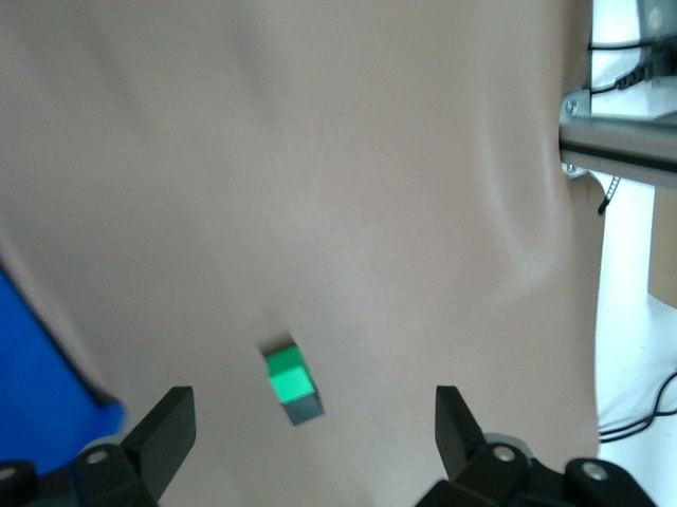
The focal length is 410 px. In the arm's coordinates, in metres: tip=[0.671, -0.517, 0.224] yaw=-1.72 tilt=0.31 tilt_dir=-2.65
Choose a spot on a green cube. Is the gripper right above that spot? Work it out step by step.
Green cube: at (290, 379)
Spot straight below the gripper: (282, 245)
Gap right in the image ≈ -0.002 m
Gap up in the image ≈ -0.127 m
Image right, in the arm's axes = (cos(yaw), sin(yaw)) = (cos(-1.72), sin(-1.72)) = (-0.149, -0.989)
Image up, in the arm's axes = (-sin(yaw), cos(yaw)) = (0.989, -0.149)
Move = gap right × image right + gap up × image up = -0.002 × (-0.149, -0.989) + (-0.127) × (0.989, -0.149) = (-0.125, 0.021) m
Target = tip + move = (0.671, -0.517) + (-0.125, 0.021) = (0.546, -0.496) m
Distance to move = √((-0.125)² + 0.021²) = 0.127 m
Lined up (within 0.02 m)? 0.127 ≥ 0.02, so no
